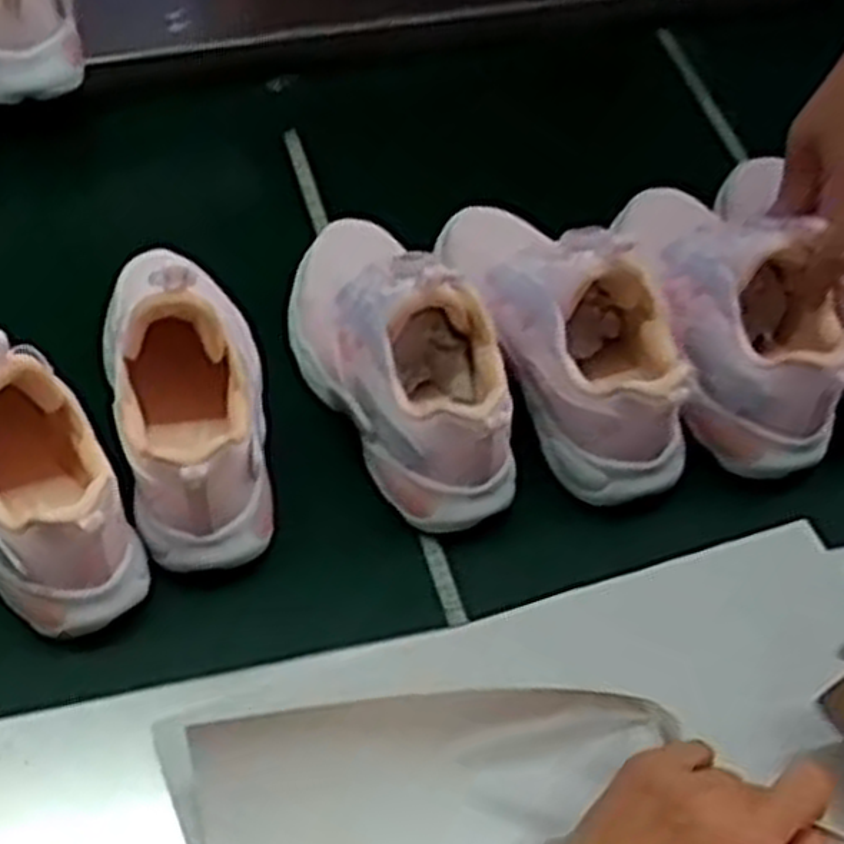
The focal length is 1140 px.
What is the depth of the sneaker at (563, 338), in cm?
65.6
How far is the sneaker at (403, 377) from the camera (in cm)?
65.3
